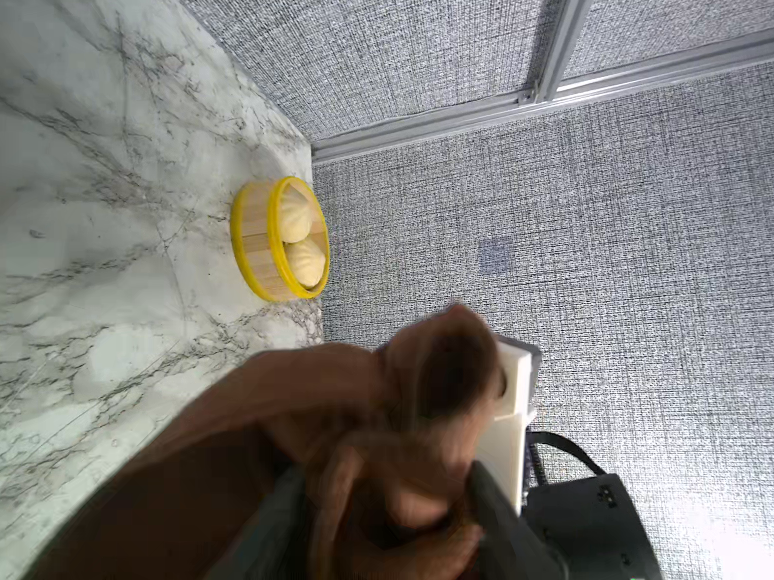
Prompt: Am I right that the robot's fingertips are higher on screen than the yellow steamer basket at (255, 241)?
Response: no

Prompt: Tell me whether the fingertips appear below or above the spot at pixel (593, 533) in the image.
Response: above

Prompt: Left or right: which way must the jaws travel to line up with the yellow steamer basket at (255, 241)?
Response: left

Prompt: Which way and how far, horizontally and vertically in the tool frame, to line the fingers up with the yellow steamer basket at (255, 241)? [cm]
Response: left 14.7 / down 4.5

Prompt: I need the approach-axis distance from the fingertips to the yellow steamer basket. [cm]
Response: 32.1

